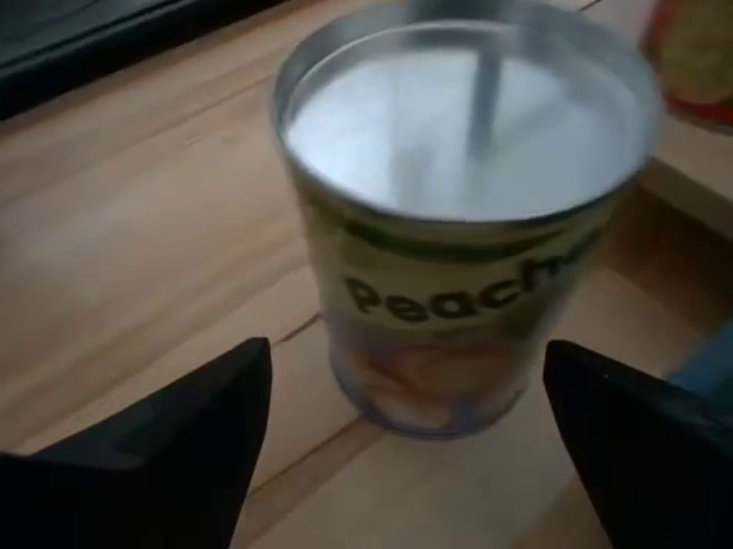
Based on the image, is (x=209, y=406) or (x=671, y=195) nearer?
(x=209, y=406)

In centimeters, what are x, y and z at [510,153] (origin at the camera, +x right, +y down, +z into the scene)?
(2.4, -2.0, 8.2)

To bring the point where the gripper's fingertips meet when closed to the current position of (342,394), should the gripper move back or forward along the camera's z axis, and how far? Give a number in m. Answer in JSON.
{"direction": "forward", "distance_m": 0.044}

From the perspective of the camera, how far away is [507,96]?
90 millimetres

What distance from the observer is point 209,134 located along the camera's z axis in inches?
8.89

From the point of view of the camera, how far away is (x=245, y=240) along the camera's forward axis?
0.19m

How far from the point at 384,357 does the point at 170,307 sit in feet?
0.31

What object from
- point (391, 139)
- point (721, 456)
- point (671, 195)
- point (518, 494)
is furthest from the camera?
point (671, 195)

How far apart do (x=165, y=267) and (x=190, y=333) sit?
32 millimetres

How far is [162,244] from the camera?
191 mm

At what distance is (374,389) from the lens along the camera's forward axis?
0.428 ft

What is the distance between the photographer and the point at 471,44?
0.10 meters

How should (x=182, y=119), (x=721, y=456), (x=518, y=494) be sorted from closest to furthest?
1. (x=721, y=456)
2. (x=518, y=494)
3. (x=182, y=119)

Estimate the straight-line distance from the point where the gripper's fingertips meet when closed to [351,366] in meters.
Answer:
0.03

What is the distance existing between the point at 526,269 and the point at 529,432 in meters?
0.08

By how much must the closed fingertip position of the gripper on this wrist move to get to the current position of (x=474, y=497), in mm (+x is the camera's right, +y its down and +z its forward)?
(18, 41, 25)

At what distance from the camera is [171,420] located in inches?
2.57

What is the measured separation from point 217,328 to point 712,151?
0.17 meters

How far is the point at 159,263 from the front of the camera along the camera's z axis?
18.6 cm

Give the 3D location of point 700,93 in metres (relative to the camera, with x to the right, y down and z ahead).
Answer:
(0.107, -0.058, 0.156)

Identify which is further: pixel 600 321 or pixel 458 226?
pixel 600 321

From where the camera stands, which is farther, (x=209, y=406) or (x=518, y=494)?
(x=518, y=494)

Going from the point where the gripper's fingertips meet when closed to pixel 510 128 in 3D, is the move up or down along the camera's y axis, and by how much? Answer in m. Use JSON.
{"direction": "up", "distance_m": 0.045}

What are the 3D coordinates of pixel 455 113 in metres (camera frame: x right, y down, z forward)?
(0.016, -0.029, 0.088)

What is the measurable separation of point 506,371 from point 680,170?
0.09 m

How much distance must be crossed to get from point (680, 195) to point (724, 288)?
0.133 ft

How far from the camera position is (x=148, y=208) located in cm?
20.2
